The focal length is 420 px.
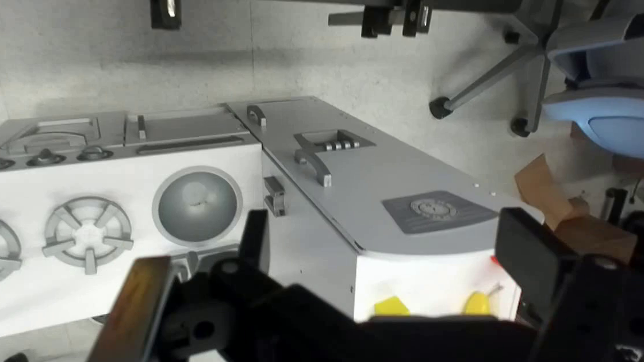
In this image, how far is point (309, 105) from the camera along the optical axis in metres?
1.094

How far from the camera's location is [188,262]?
31.36 inches

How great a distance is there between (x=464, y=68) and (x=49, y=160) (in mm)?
1225

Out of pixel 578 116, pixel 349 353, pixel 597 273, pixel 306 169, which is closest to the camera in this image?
pixel 349 353

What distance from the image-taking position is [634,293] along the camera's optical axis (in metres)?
0.110

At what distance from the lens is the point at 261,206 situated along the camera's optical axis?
0.820 metres

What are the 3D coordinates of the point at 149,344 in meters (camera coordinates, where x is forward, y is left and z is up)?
(0.086, 0.036, -0.034)

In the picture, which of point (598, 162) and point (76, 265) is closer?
point (76, 265)

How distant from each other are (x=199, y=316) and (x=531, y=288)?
0.349 feet

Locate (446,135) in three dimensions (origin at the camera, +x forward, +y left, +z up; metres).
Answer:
(1.492, -0.435, 0.159)

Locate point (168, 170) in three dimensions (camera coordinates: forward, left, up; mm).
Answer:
(732, 270, 19)

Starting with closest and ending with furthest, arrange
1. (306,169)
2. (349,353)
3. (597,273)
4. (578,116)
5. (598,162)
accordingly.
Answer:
1. (349,353)
2. (597,273)
3. (306,169)
4. (578,116)
5. (598,162)

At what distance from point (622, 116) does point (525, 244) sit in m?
0.933

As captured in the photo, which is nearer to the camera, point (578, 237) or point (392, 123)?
point (392, 123)

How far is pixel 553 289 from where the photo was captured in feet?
0.431

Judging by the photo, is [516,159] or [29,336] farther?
[516,159]

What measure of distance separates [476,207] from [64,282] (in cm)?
69.0

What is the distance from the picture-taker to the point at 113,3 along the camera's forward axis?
1.006 meters

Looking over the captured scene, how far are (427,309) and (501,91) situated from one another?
118.5 centimetres

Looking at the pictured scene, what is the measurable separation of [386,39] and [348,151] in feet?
2.243

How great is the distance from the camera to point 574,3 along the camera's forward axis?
1.459m

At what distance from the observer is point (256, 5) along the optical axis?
1.130 m

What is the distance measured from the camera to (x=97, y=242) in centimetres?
71.4
